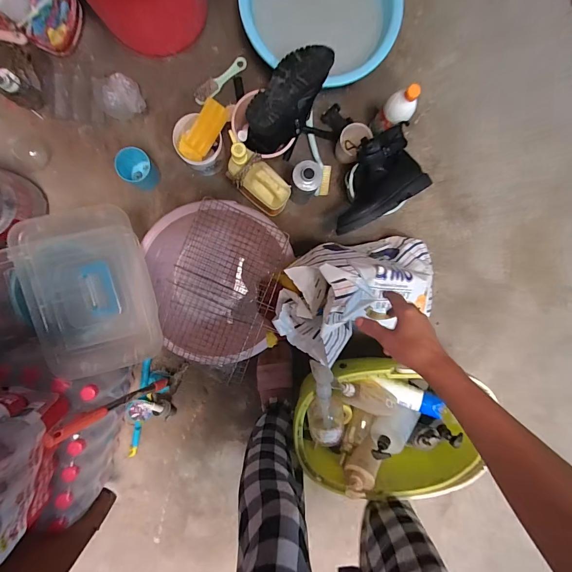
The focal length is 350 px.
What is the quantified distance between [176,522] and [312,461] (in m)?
0.480

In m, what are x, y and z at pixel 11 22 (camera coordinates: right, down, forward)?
(-0.639, -0.613, 0.804)

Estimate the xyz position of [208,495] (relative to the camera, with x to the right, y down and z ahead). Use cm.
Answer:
(-22.2, 60.3, 99.6)

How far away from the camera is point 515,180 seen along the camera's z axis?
3.256 feet

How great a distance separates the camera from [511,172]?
99.3 centimetres

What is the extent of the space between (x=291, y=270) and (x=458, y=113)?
74.2 centimetres

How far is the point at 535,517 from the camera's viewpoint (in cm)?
27.2

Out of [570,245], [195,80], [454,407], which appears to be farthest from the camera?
[570,245]

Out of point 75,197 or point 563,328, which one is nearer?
point 75,197

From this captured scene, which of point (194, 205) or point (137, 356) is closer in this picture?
point (137, 356)

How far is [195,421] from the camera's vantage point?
3.150 feet

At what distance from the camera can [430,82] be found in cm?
94.4

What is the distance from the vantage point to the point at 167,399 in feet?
3.022

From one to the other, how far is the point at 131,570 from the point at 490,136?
5.249ft

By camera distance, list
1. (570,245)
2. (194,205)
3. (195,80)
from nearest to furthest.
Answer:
(194,205)
(195,80)
(570,245)

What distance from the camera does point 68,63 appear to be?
2.850 ft

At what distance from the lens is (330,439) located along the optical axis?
0.753 m

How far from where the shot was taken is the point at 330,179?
3.023ft

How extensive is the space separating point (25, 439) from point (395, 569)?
2.155 ft

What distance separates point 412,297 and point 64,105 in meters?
0.979

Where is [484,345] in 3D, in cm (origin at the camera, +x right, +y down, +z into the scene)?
(58.8, 17.6, 102.4)

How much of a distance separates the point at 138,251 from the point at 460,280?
2.858 feet

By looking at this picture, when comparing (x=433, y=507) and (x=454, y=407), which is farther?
(x=433, y=507)
